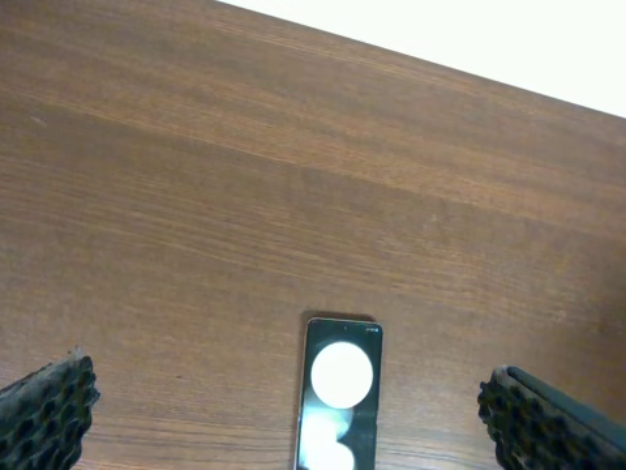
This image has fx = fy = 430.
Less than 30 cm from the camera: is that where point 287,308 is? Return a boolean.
false
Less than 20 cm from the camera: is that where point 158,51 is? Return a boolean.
false
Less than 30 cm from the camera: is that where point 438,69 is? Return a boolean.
false
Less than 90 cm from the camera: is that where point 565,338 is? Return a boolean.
true
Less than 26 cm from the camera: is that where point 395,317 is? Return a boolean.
false
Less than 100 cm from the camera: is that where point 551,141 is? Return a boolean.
true
